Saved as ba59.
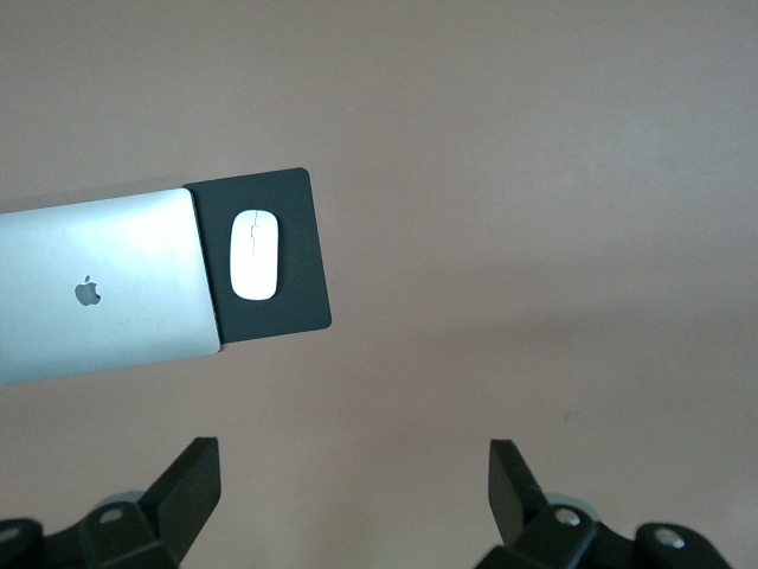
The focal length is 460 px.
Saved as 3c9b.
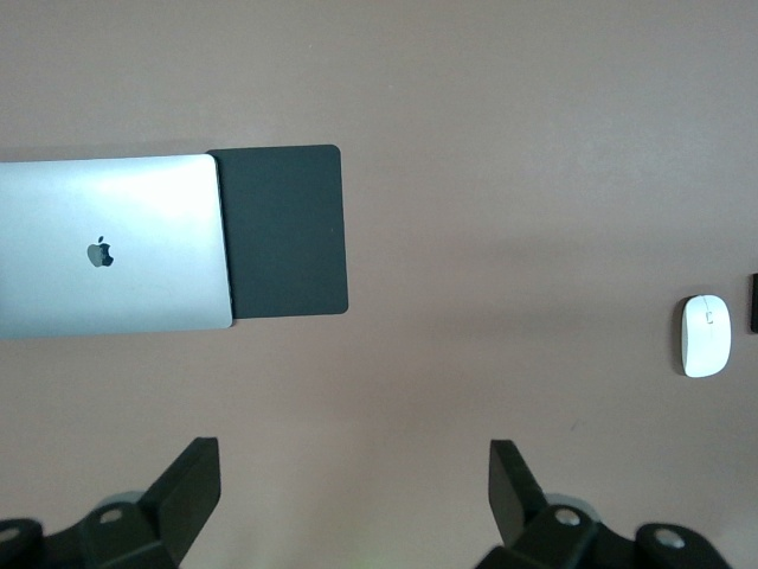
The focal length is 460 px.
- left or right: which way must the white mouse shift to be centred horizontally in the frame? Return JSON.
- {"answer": "left"}
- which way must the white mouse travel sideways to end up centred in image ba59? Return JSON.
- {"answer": "right"}
